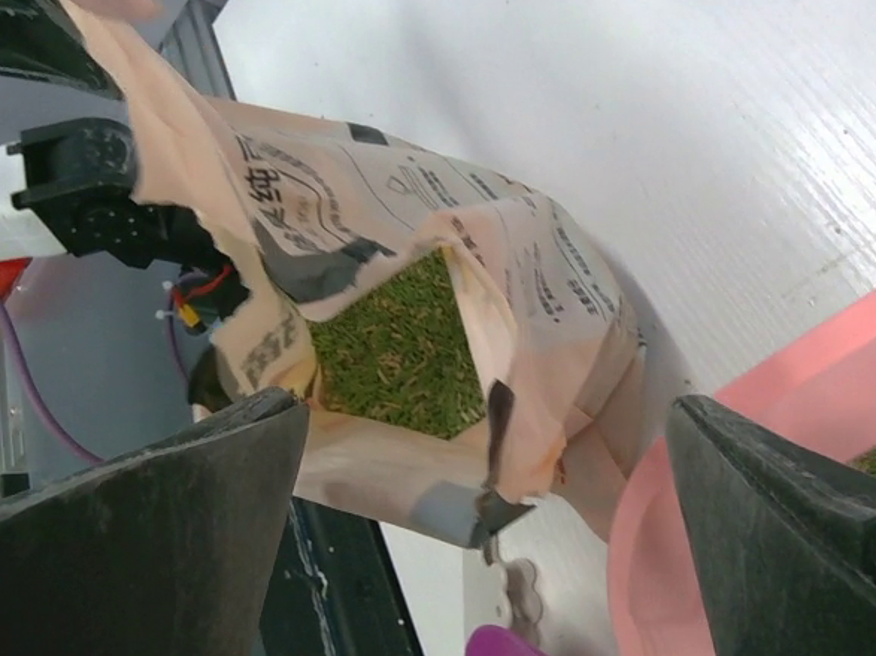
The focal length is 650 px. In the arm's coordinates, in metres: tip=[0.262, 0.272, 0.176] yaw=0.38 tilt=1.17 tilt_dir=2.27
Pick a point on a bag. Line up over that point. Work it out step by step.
Bag: pixel (324, 202)
Going straight down, the gripper lands at: (719, 424)
Error right in the picture ~ -0.078 m
Error up in the picture ~ 0.072 m
Picture right, in the arm's axes = (cos(yaw), sin(yaw)) = (cos(0.38), sin(0.38)) = (0.929, 0.371)
Picture up, in the arm's axes = (-sin(yaw), cos(yaw)) = (-0.371, 0.929)
Move = error right * picture right + error up * picture up = -0.078 * (0.929, 0.371) + 0.072 * (-0.371, 0.929) = (-0.099, 0.038) m
Target = tip + move = (0.262, 0.272) + (-0.099, 0.038) = (0.163, 0.310) m
Distance to move = sqrt((-0.099)**2 + 0.038**2) = 0.106 m
Lined up already (within 0.02 m)? 0.106 >= 0.02, so no
